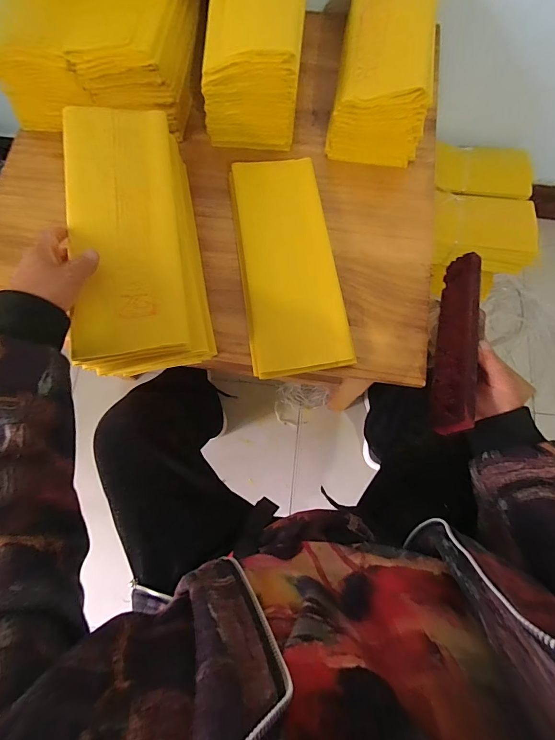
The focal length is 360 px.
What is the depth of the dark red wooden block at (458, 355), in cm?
43.8
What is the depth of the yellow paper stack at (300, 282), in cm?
49.7
